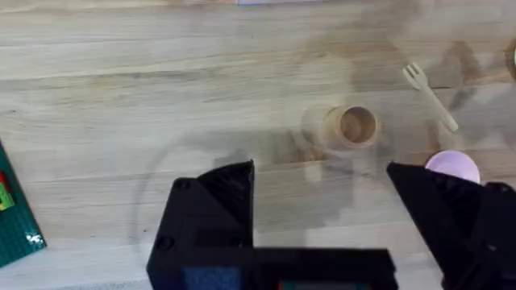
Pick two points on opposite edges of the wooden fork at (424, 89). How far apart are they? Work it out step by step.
Actual size ≈ 11.1 cm
Edges: (409, 65), (452, 131)
Size in the image = √((452 − 409)² + (131 − 65)²) = 79 px
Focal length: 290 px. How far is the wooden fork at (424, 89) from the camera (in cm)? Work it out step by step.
Depth = focal length × actual size / size in the image = 290 × 11.1 / 79 = 40.7 cm
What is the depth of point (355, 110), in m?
0.37
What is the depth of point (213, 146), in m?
0.40
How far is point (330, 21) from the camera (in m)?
0.41
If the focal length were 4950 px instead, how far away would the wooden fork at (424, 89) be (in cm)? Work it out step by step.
Depth = focal length × actual size / size in the image = 4950 × 11.1 / 79 = 695.5 cm
